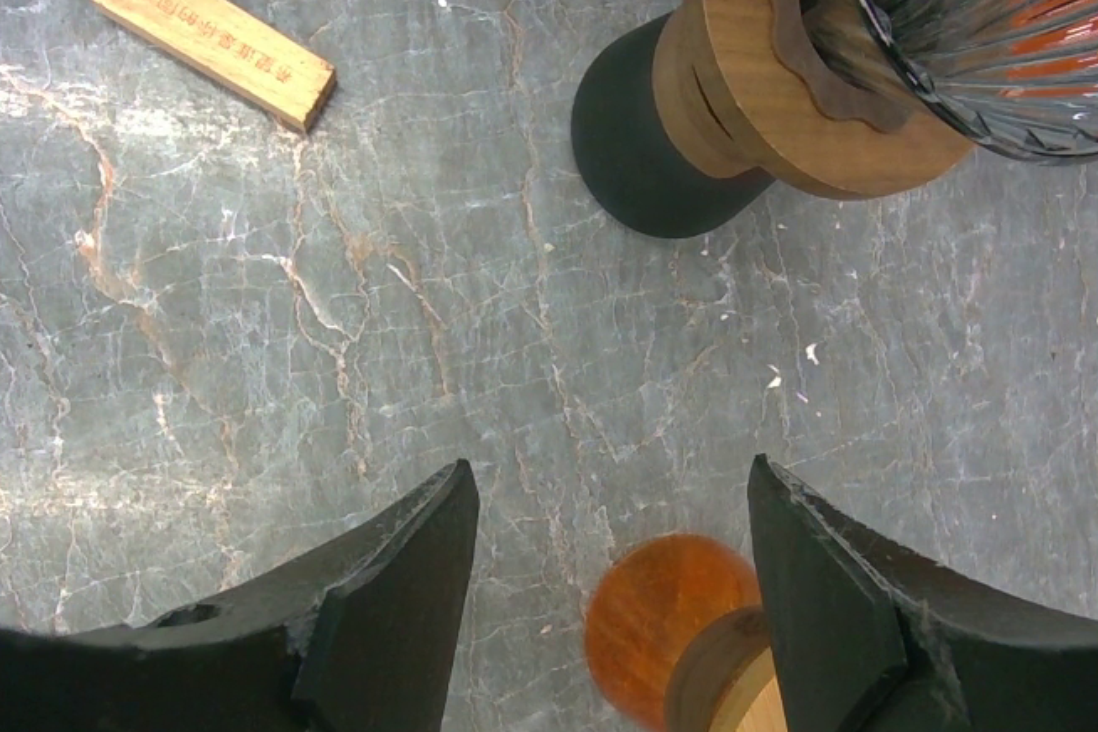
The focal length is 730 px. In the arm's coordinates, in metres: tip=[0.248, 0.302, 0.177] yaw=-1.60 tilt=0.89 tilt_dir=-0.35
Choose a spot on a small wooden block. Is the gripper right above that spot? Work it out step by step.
Small wooden block: at (190, 22)
Going straight down, the gripper lands at: (473, 413)
Gap right in the image ≈ -0.100 m
Gap up in the image ≈ 0.141 m
Image right, in the arm's axes = (cos(yaw), sin(yaw)) = (cos(-1.60), sin(-1.60)) = (-0.029, -1.000)
Image up, in the arm's axes = (-sin(yaw), cos(yaw)) = (1.000, -0.029)
Move = gap right × image right + gap up × image up = -0.100 × (-0.029, -1.000) + 0.141 × (1.000, -0.029) = (0.144, 0.096) m
Goal = tip + move = (0.248, 0.302) + (0.144, 0.096) = (0.392, 0.398) m
Distance to move = √(0.144² + 0.096²) = 0.173 m
Lined up (within 0.02 m)? 0.173 ≥ 0.02, so no
